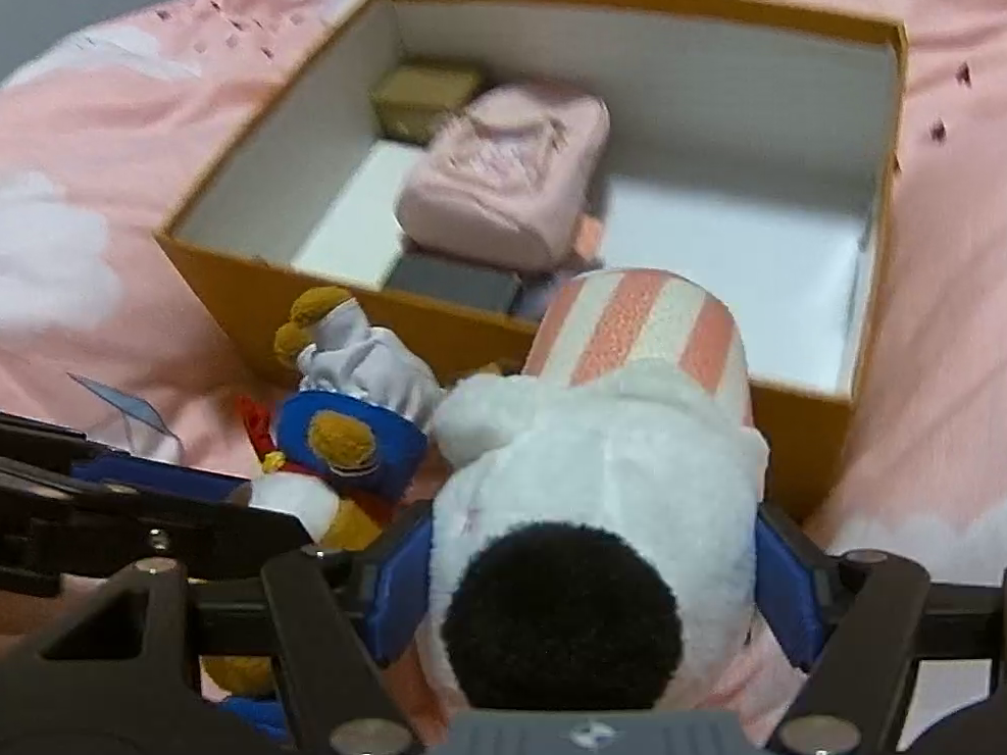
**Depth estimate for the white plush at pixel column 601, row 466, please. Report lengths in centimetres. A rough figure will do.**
12 cm.

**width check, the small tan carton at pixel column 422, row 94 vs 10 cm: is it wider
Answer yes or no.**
No.

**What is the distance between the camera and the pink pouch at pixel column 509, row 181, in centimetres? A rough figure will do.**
37 cm.

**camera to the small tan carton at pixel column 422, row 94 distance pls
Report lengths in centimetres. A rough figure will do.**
43 cm.

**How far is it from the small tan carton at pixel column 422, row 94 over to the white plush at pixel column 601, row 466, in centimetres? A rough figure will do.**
36 cm.

